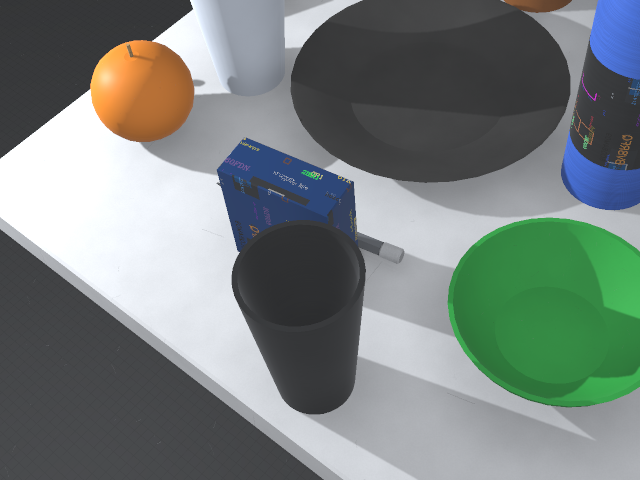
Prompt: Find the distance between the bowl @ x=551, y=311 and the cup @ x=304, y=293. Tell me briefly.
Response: The distance from the bowl @ x=551, y=311 to the cup @ x=304, y=293 is 0.153 metres.

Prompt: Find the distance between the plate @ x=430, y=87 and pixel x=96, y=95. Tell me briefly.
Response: The distance from the plate @ x=430, y=87 to pixel x=96, y=95 is 0.239 metres.

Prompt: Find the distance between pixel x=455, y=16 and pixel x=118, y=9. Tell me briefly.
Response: The distance from pixel x=455, y=16 to pixel x=118, y=9 is 1.174 metres.

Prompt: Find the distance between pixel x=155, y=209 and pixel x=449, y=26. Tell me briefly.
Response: The distance from pixel x=155, y=209 to pixel x=449, y=26 is 0.267 metres.

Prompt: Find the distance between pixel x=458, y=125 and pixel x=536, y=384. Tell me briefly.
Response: The distance from pixel x=458, y=125 to pixel x=536, y=384 is 0.207 metres.

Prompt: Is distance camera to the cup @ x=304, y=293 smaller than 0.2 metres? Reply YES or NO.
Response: NO

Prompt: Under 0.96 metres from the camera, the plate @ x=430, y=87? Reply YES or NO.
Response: YES

